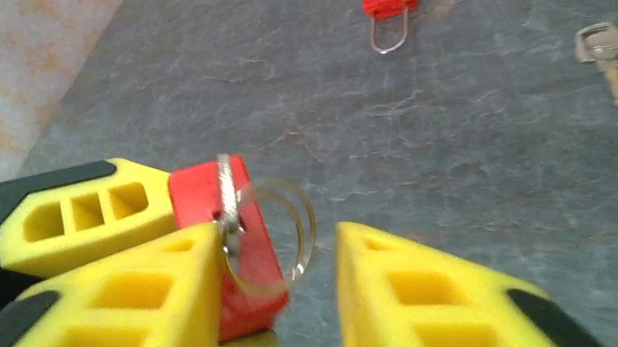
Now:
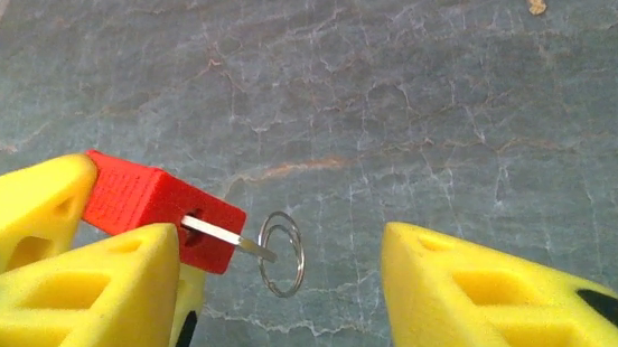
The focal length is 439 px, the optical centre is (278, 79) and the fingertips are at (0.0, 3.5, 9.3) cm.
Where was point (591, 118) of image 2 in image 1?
out of view
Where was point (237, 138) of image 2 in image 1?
[313, 206]
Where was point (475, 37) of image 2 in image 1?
[559, 125]
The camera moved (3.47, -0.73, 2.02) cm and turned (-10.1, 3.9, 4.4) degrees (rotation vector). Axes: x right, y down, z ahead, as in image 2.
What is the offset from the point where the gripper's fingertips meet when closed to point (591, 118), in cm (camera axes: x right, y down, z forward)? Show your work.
Match in image 1: out of view, so can't triangulate
Depth by eye ~ 18.5 cm
Right of the camera ~ 13.4 cm
Down from the camera ~ 1.7 cm
From the fingertips = (right, down, depth) - fingertips = (13.4, 1.7, 18.5) - (0.0, 3.5, 9.3) = (13.4, -1.8, 9.2) cm
Would the fingertips close on that exact spot? no
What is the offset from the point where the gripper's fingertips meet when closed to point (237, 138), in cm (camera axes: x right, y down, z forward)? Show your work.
Match in image 1: (313, 206)
Lens distortion: small
With the camera's turn undone = (313, 206) rotated by (10.1, -3.9, -4.4) degrees = (289, 123)
Parallax in x = 289 - 237 = 52 px
Pixels from centre = 289 - 278 = 11 px
Depth = (focal length * move right - pixels from centre * move ahead) / parallax = (439 * 3.47 - 11 * 2.02) / 52 = (1523.33 - 22.22) / 52 = 1501.11 / 52 = 28.9 cm
Right of the camera = (x - centre x) * depth / focal length = (237 - 278) * 28.9 / 439 = -2.7 cm
Down from the camera = (y - centre y) * depth / focal length = (138 - 79) * 28.9 / 439 = 3.9 cm
From the fingertips = (right, down, depth) - fingertips = (-2.7, 3.9, 28.9) - (0.0, 3.5, 9.3) = (-2.7, 0.4, 19.6) cm
Would the fingertips close on that exact spot? no
